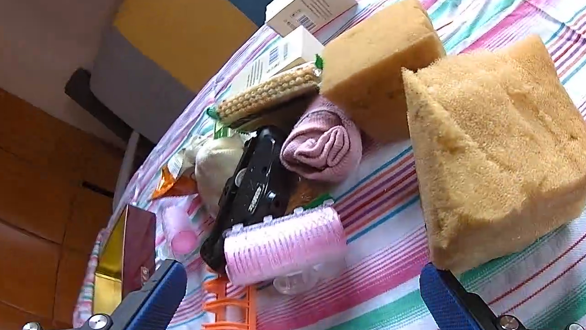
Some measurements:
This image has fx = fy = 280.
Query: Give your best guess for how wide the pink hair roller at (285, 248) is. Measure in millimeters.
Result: 32 millimeters
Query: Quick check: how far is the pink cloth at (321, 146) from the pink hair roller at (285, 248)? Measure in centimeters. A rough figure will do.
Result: 6 centimeters
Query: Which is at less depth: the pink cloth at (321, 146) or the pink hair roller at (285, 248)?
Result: the pink hair roller
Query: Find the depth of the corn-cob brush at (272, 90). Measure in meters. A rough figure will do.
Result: 0.20 meters
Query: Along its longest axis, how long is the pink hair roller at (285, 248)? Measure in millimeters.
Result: 63 millimeters
